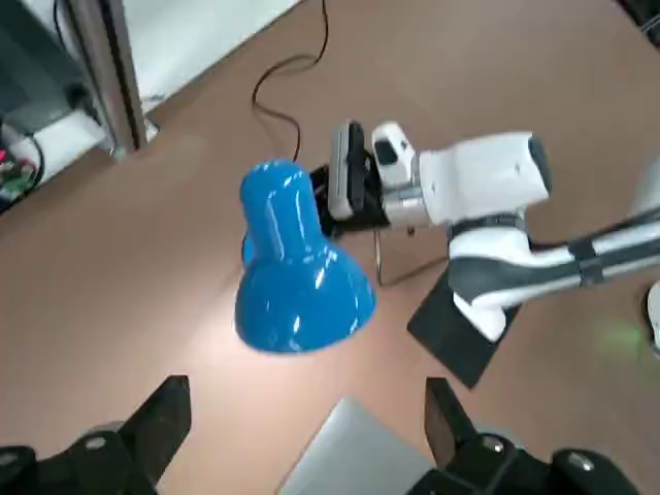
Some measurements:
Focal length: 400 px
* **the lampshade located at [298, 277] L-R distance from jaws:** 16 millimeters left
* **the lampshade located at [298, 277] offset above or below gripper aim (wrist camera):** 20 millimeters up
* **the lampshade located at [298, 277] depth along approach from the gripper tips:** 115 millimeters
